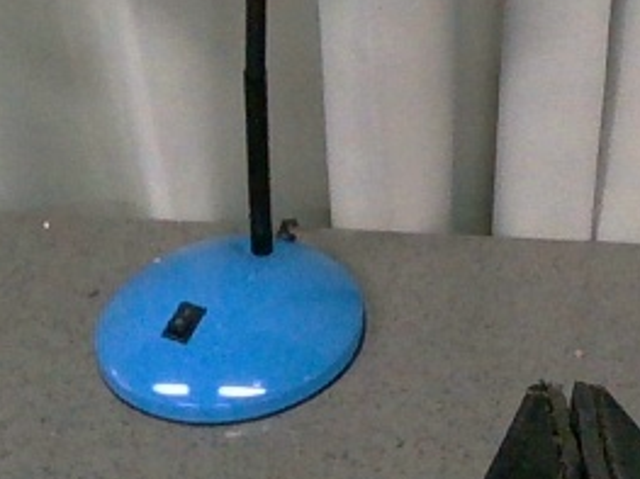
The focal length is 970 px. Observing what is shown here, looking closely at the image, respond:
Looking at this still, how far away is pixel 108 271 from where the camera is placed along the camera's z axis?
58.6 centimetres

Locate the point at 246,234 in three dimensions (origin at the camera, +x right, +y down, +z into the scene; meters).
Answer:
(-0.040, -0.003, 0.567)

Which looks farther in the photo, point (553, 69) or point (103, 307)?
point (103, 307)

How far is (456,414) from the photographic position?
1.534ft

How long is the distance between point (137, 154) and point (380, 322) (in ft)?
0.634

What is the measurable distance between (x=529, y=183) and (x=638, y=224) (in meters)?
0.072

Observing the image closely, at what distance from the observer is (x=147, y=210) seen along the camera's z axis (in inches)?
25.09

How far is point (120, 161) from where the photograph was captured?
2.099ft

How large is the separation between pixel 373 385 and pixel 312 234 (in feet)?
0.462

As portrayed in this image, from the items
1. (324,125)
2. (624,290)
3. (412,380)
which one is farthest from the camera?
(324,125)

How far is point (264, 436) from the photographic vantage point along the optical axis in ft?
1.531

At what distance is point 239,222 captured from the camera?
0.627 m

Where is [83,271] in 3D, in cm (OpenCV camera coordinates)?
(-13.4, 1.8, 58.8)

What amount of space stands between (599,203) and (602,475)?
50.4 centimetres

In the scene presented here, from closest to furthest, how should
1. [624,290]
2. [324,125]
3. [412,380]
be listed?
[412,380]
[624,290]
[324,125]

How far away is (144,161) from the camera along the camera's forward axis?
611 mm

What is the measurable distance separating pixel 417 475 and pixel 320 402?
6.7cm

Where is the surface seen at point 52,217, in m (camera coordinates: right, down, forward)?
(-0.166, -0.015, 0.639)

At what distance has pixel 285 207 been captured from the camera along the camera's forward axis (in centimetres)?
63.1

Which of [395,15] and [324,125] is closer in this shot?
[395,15]

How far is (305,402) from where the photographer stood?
0.483 metres

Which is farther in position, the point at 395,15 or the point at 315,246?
the point at 315,246

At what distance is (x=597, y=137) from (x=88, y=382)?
29.9cm
